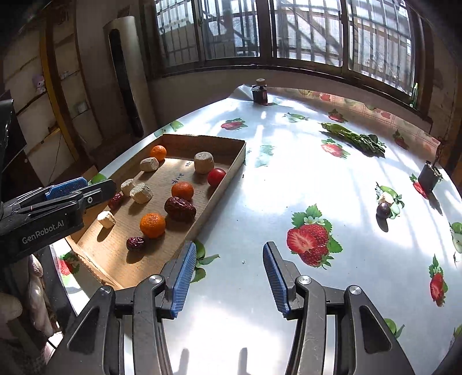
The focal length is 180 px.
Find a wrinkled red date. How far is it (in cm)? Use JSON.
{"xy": [135, 244], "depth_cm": 19.0}
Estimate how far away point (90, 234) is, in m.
0.22
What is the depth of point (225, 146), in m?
0.32
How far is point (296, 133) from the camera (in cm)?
38.7
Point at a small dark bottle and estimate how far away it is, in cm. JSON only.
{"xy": [259, 90], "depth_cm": 55.1}
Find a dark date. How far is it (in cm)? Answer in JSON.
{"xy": [178, 208], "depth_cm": 21.7}
